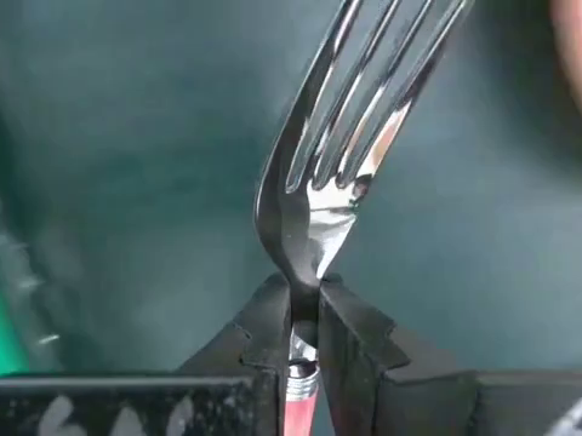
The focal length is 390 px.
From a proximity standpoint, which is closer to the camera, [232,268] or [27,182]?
[27,182]

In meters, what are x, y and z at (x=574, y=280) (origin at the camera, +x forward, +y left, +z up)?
(0.229, -0.159, -0.035)

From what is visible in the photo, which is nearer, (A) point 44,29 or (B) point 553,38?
(A) point 44,29

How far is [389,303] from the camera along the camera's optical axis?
0.688ft

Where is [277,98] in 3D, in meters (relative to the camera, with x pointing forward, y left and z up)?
(0.172, 0.006, 0.052)

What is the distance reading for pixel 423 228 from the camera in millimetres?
203

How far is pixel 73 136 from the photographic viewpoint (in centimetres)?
15.7

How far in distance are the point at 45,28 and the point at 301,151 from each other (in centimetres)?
12.3

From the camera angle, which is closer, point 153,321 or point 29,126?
point 29,126

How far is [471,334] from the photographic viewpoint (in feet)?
0.739

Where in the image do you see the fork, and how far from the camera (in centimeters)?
(341, 158), 10.5 centimeters

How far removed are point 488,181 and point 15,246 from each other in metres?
0.221

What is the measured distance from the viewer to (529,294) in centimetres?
22.6

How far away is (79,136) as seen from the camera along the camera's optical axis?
15.8cm

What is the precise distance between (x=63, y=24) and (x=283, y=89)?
0.297 feet

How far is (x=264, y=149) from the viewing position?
0.578 ft

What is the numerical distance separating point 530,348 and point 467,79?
0.159 m

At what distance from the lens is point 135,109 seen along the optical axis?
160mm
